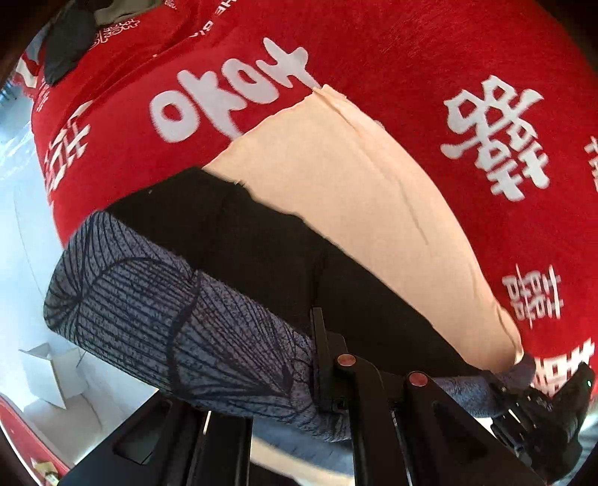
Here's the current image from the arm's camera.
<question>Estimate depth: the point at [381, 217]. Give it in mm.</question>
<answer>291</answer>
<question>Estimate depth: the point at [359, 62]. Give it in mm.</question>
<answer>277</answer>
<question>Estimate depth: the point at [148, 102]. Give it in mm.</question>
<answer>225</answer>
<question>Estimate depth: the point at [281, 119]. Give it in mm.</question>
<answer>274</answer>
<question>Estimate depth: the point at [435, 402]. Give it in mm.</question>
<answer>54</answer>
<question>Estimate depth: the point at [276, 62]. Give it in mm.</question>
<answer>298</answer>
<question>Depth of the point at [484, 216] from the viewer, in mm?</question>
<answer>325</answer>
